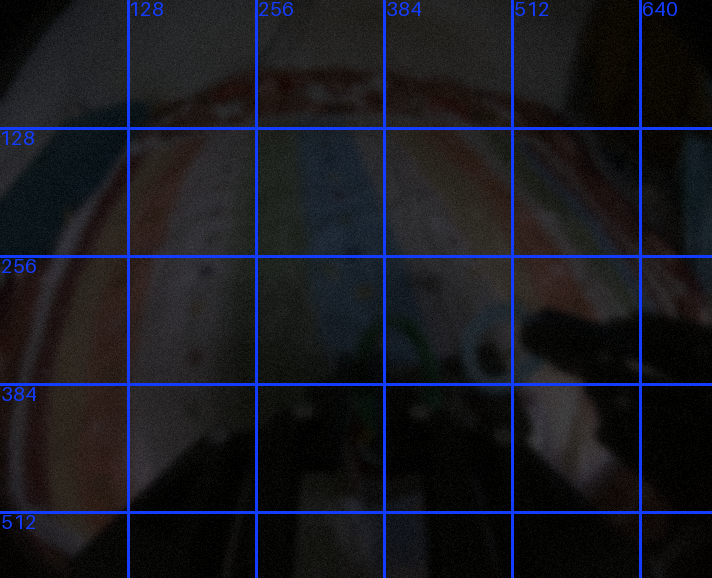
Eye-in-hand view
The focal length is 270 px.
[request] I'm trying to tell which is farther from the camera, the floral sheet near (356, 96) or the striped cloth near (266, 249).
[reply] The floral sheet
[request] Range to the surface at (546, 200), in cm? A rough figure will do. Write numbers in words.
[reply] Forty-nine centimetres
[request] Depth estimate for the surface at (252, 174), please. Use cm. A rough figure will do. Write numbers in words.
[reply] Forty-one centimetres
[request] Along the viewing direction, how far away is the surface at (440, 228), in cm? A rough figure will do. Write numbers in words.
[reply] Thirty-seven centimetres
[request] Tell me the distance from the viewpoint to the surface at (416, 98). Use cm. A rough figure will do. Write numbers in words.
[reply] Sixty-eight centimetres
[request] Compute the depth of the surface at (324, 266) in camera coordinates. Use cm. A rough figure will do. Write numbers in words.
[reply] Thirty-two centimetres
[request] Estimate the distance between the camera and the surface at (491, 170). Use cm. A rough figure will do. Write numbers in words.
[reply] Fifty-three centimetres
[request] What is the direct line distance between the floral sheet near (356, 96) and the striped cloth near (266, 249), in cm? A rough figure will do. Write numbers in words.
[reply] Sixty-two centimetres
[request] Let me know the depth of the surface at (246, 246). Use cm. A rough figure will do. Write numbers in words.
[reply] Thirty-three centimetres
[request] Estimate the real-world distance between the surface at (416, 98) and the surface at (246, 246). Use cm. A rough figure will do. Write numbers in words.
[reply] Seventy-two centimetres
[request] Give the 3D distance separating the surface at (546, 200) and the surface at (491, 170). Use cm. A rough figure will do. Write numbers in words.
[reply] Fifteen centimetres
